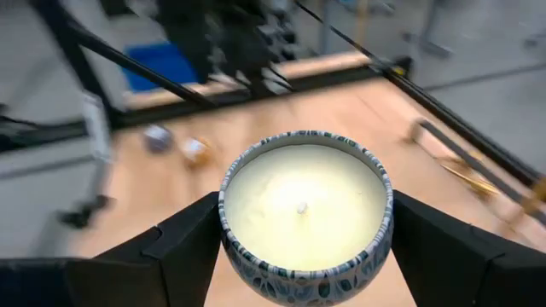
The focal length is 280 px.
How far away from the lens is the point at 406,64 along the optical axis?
77.1 cm

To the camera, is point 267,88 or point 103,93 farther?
point 267,88

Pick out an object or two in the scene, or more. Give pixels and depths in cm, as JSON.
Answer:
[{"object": "candle tin", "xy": [304, 209], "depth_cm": 9.8}, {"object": "round wall", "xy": [227, 234], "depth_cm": 8.7}]

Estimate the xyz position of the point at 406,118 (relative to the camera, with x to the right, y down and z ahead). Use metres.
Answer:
(0.304, -0.085, 0.633)

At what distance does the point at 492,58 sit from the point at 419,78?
0.84m

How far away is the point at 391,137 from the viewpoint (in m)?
0.59

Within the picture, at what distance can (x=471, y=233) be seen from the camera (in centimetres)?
6.9

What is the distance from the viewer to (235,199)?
10.1cm

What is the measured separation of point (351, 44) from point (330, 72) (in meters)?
2.59

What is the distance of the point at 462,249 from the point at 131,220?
512 mm

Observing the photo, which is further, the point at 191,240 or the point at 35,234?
the point at 35,234

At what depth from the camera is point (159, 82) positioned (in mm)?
633

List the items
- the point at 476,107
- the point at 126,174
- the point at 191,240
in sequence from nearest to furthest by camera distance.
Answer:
1. the point at 191,240
2. the point at 126,174
3. the point at 476,107

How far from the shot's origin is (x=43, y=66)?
304.4cm

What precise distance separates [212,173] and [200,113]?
22.1 cm

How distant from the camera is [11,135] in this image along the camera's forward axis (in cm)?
62.7

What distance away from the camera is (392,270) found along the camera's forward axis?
0.38m

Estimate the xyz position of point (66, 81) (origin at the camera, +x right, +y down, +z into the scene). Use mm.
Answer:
(-2076, -737, 2732)
